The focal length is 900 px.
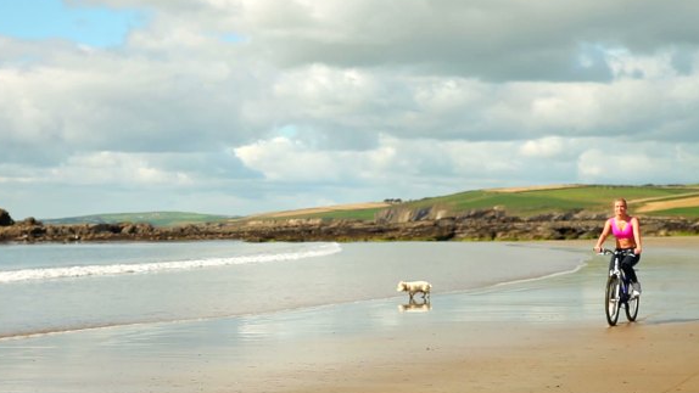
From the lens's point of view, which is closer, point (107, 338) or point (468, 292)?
point (107, 338)

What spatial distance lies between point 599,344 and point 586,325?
3.02 m

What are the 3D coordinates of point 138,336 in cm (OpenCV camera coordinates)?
(-392, 260, 1662)

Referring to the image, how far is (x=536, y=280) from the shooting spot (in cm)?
3114

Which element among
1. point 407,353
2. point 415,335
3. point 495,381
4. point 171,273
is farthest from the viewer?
point 171,273

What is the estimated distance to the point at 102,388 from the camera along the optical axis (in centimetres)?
1053

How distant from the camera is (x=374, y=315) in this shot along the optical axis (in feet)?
65.4

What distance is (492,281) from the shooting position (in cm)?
3162

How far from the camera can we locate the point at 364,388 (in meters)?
10.1

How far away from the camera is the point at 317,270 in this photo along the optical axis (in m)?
41.1

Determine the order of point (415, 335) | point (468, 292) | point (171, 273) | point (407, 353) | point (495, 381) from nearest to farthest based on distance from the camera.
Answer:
point (495, 381)
point (407, 353)
point (415, 335)
point (468, 292)
point (171, 273)

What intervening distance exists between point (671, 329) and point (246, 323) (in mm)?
8340

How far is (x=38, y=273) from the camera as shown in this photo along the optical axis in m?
41.8

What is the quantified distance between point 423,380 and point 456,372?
2.17 ft

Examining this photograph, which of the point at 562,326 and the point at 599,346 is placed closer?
the point at 599,346

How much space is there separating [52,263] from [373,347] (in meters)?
53.1

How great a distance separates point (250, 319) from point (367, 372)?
858 centimetres

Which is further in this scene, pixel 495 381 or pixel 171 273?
pixel 171 273

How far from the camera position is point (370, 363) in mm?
12226

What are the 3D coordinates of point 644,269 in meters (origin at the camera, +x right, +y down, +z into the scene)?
(11.54, 2.86, 35.19)

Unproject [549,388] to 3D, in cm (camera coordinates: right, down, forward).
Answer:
(218, 209, 978)

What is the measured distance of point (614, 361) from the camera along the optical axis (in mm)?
11658

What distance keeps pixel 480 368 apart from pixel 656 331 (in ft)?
16.5
